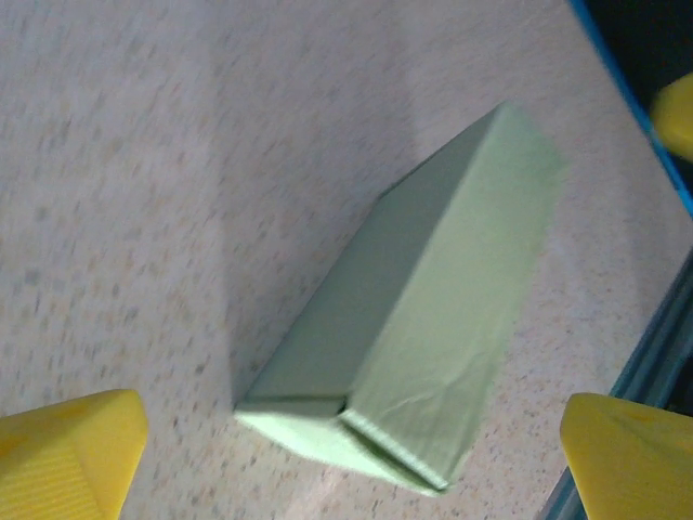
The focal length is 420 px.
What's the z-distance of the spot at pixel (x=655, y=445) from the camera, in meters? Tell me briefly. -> Seen from the camera, the spot at pixel (x=655, y=445) lies at a depth of 0.067 meters.
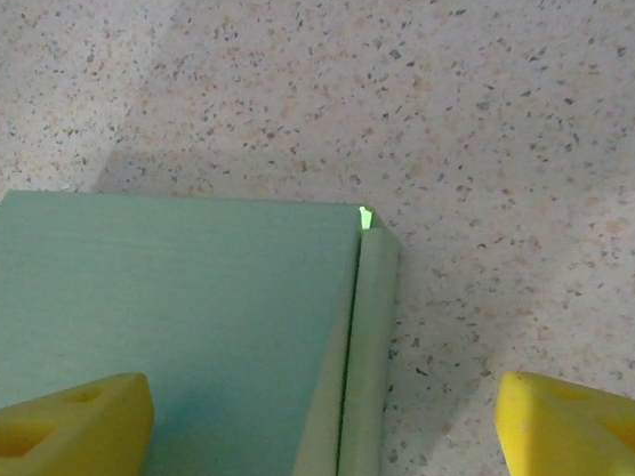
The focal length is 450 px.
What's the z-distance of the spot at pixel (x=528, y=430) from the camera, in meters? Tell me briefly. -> Seen from the camera, the spot at pixel (x=528, y=430) lies at a depth of 0.082 meters.
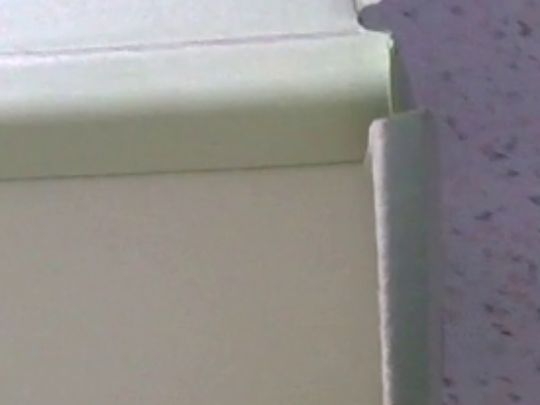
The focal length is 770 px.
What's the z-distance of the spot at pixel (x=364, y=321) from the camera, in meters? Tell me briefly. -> Seen from the camera, the spot at pixel (x=364, y=321) lies at a depth of 0.121 meters.
